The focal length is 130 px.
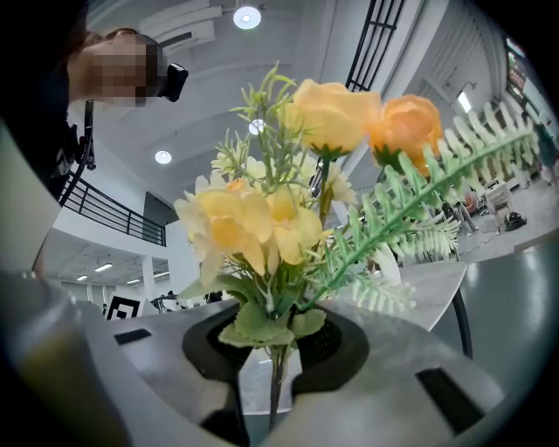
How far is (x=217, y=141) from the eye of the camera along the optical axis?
11.032 ft
